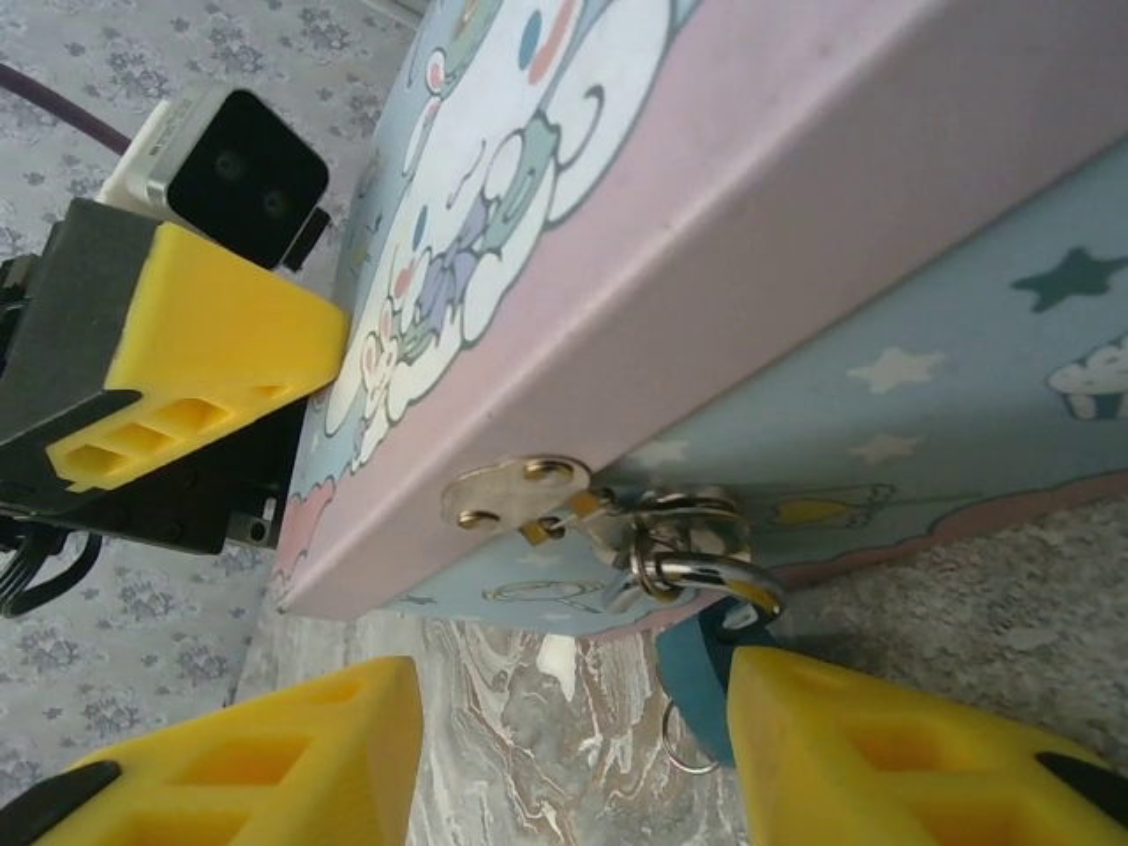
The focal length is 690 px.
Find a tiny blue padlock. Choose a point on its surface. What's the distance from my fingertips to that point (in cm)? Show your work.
Where the fingertips would meet: at (574, 684), depth ≈ 9.3 cm
Tiny blue padlock: at (695, 651), depth ≈ 11.4 cm
Ahead = object depth - fingertip depth = 11.4 - 9.3 = 2.1 cm
Right of the fingertips ≈ 2.0 cm
Down from the fingertips ≈ 0.2 cm
Distance = √(ahead² + right² + down²) = √(2.1² + 2.0² + 0.2²) = 2.9 cm
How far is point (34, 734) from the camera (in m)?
0.630
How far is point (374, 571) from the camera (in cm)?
9.8
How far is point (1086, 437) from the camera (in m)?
0.068
